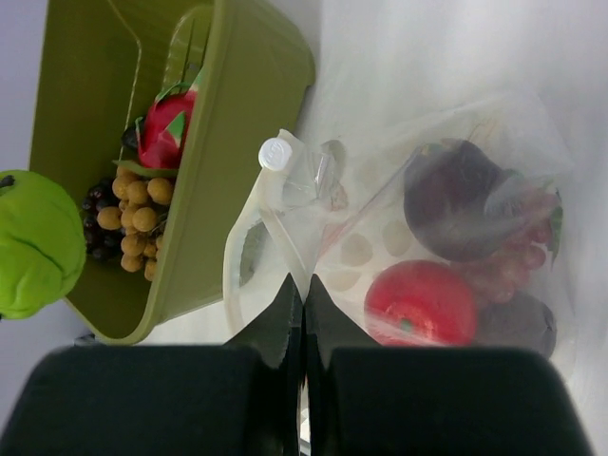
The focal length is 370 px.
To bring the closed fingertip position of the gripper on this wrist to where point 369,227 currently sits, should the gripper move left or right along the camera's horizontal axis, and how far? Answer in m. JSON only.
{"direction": "right", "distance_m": 0.053}

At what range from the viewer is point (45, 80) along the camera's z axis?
0.418m

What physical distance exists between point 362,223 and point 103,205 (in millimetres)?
330

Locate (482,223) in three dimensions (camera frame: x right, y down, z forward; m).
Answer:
(0.144, -0.007, 0.306)

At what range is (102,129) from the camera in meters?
0.486

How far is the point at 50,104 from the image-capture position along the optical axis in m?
0.431

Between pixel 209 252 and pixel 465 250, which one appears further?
pixel 209 252

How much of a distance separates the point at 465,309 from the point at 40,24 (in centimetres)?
78.8

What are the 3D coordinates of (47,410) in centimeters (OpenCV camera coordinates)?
(-2.2, 1.5, 3.1)

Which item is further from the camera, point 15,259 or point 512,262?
point 512,262

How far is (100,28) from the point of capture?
436 millimetres

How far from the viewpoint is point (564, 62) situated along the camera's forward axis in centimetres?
29.0

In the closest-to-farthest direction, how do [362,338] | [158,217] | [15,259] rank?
[362,338], [15,259], [158,217]

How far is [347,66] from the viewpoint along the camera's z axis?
1.277 feet

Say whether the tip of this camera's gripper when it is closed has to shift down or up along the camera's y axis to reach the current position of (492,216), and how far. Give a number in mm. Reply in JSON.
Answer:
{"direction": "up", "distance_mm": 33}

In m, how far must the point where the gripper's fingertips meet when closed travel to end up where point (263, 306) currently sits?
0.340

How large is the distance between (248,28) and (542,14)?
23.7 centimetres

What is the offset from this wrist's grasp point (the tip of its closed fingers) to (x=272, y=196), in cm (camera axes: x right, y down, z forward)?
(-1.4, -3.6, 2.1)

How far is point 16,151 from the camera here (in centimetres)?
62.7

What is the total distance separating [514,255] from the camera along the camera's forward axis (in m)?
0.306

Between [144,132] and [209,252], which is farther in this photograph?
[144,132]

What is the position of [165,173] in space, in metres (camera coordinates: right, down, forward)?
(-0.146, -0.060, 0.381)

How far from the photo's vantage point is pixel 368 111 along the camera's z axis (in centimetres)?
38.0

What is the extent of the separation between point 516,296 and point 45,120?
1.737 feet

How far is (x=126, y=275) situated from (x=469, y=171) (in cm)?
42.0

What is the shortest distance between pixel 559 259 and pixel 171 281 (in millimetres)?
330

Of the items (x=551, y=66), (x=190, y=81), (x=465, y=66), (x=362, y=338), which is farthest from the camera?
(x=190, y=81)
